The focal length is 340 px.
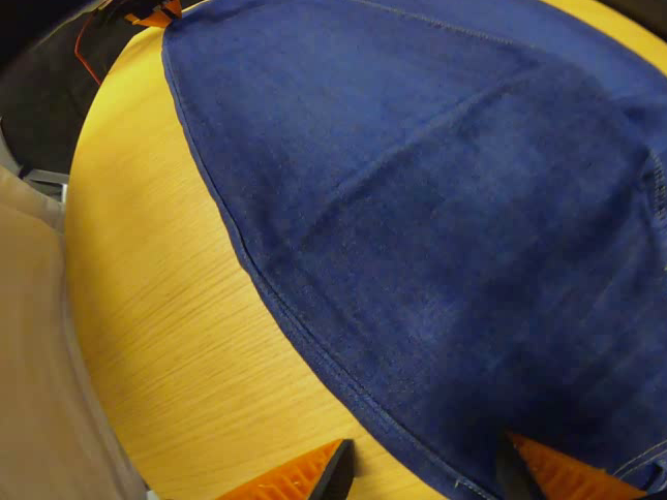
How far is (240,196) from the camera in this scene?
5.77 inches

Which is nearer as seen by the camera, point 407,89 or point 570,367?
point 570,367

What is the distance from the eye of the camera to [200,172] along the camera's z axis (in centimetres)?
16.1

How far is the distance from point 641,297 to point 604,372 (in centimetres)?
4.1

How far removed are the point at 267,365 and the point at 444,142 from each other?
13.0 centimetres

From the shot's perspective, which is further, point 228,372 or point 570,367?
point 228,372

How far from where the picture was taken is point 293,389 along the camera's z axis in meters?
0.124

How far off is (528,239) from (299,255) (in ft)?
0.295

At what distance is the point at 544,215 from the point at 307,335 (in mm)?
108

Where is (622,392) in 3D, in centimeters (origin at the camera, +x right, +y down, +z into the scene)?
(11.4, 6.2, 8.2)

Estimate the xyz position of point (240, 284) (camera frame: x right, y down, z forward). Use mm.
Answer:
(-41, 16, 141)

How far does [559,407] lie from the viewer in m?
0.091

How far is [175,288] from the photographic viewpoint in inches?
5.90

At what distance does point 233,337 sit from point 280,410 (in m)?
0.041

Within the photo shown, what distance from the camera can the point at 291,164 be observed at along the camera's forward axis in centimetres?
14.5

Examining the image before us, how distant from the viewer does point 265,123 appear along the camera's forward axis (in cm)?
15.7

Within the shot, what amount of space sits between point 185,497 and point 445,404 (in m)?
0.165

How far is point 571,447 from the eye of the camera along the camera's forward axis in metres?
0.084

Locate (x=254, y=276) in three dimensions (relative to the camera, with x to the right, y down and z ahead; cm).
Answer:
(-3.3, 1.1, 13.4)

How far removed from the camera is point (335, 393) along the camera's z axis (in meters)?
0.116
